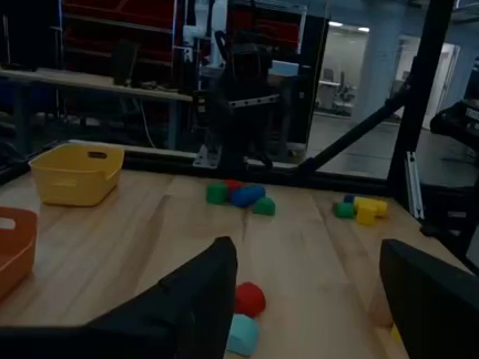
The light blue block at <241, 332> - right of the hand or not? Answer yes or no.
no
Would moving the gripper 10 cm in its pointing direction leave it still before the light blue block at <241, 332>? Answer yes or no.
yes
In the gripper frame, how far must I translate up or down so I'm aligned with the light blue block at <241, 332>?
down: 16.7 cm
